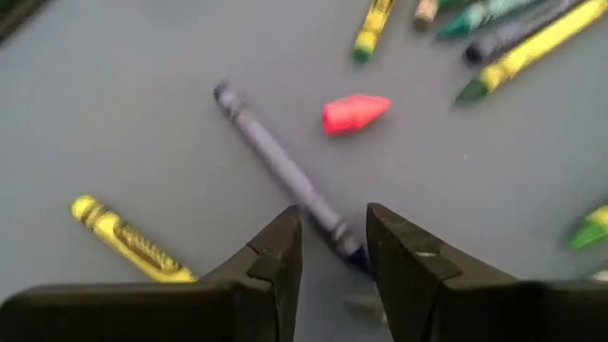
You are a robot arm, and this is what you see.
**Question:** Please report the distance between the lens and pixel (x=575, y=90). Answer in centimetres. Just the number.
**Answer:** 12.6

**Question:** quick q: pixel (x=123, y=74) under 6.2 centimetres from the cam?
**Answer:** No

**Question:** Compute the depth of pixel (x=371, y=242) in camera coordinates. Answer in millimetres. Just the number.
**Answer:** 97

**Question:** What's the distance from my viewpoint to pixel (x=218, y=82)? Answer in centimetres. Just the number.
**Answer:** 13.2

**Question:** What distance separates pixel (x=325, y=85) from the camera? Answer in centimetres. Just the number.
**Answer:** 13.0

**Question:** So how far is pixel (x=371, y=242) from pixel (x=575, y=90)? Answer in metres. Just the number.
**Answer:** 0.110

